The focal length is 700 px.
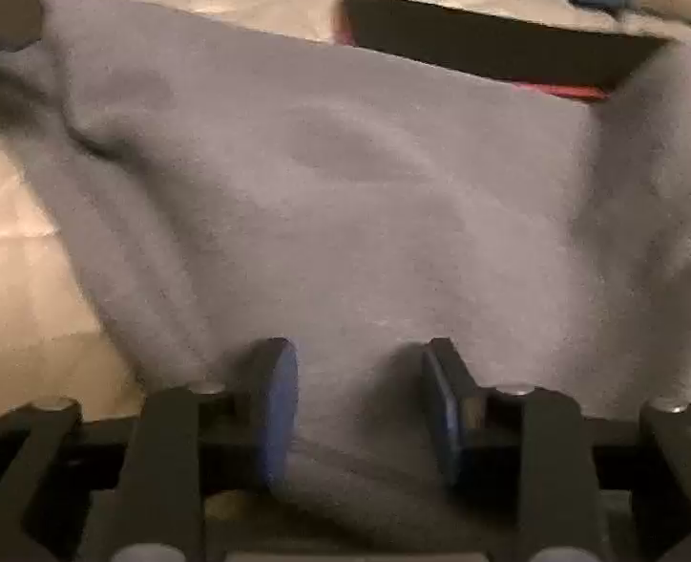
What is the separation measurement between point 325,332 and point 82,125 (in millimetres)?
119

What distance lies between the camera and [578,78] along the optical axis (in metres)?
0.27

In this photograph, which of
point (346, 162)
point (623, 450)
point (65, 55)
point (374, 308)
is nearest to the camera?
point (623, 450)

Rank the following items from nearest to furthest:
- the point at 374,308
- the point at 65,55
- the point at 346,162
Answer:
the point at 374,308, the point at 346,162, the point at 65,55

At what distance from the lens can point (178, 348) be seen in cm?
16.7

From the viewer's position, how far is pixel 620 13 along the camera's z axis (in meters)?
0.32

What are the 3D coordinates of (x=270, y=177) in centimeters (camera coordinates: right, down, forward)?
(-2.1, -2.9, 19.4)

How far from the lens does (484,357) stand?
0.510 feet

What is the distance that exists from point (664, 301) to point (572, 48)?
0.523ft

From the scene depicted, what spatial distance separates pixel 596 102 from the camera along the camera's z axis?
0.846 ft

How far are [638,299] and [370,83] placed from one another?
0.13 metres

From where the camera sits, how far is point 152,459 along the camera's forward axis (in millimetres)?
77

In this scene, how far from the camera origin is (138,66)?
8.69 inches

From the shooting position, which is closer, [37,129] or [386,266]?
[386,266]

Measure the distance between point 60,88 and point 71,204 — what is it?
45mm

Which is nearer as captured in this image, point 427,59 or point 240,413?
point 240,413

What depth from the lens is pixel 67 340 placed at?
18.7cm

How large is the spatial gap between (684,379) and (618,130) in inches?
4.37

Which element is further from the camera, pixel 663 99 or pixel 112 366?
pixel 663 99

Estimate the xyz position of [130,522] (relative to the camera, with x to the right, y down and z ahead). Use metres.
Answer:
(-0.021, 0.024, 0.065)

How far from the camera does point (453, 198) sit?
7.46 inches

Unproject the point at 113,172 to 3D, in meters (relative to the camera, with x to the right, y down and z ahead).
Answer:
(-0.074, -0.033, 0.215)

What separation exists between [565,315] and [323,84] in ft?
0.39
